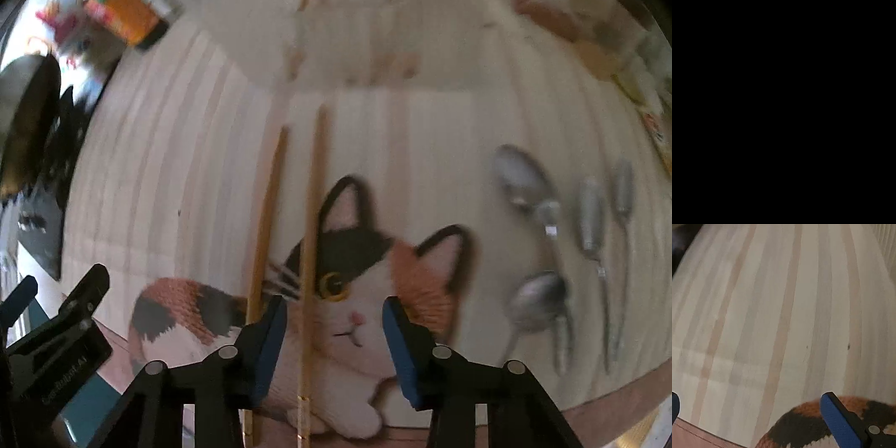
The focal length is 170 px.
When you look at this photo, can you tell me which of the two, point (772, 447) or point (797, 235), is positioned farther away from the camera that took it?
point (797, 235)
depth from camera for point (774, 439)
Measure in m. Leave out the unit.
0.164
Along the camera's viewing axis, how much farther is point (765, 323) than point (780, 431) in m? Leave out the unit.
0.040
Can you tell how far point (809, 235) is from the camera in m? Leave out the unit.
0.238
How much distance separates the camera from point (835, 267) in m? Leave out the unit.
0.215
